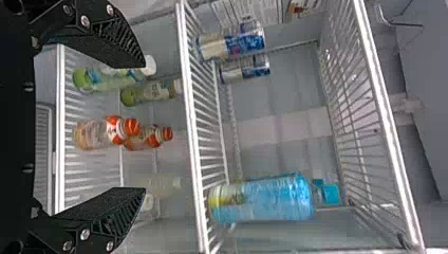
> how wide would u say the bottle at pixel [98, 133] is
Approximately 5.8 cm.
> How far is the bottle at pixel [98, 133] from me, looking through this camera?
45.6 cm or so.
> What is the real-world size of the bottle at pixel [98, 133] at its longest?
It comes to about 13.8 cm.
